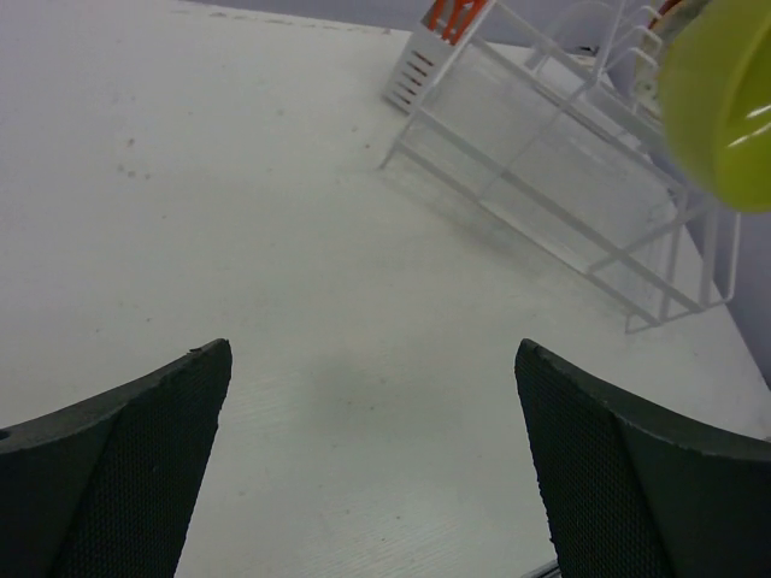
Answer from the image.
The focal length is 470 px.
What distance separates the lime green bowl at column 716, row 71 from the camera (centimetres)? -> 18.0 centimetres
Which way is the lime green bowl from the fingertips, left or right, and how far (centimetres)? -> 13.4 centimetres right
